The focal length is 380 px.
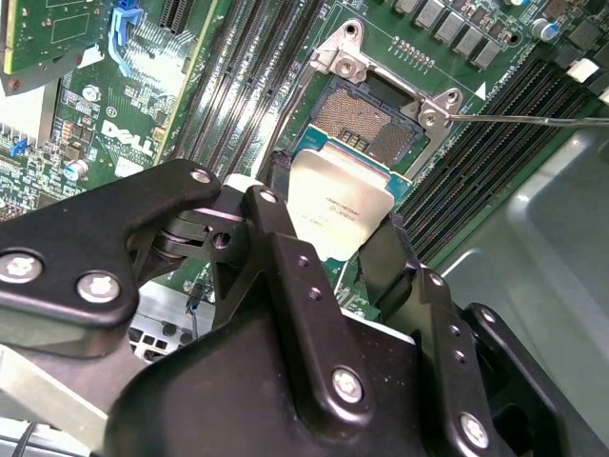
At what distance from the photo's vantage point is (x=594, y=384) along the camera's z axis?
0.433 ft

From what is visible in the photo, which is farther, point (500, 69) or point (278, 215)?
point (500, 69)

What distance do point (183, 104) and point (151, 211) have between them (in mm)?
85

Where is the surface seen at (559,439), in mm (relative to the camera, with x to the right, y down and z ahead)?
(57, 47, 82)

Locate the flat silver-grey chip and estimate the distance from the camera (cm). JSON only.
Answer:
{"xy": [338, 204], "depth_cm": 14.8}

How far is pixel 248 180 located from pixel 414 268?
0.208 feet

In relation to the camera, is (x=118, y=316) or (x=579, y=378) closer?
(x=118, y=316)

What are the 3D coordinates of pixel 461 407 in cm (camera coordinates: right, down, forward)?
(3.1, 3.5, 7.3)

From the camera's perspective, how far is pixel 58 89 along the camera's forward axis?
0.581 ft

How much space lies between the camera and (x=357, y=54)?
0.161m

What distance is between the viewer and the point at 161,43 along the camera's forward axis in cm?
16.4

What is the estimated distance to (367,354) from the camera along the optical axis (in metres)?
0.082

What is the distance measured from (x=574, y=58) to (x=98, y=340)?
7.23 inches

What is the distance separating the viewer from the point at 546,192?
18.9 cm

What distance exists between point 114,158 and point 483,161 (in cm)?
19.1

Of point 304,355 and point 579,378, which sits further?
point 579,378

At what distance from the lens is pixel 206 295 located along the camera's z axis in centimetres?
25.5

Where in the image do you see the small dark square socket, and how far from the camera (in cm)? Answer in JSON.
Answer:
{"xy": [366, 118], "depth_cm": 17.9}

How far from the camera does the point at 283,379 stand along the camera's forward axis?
66mm
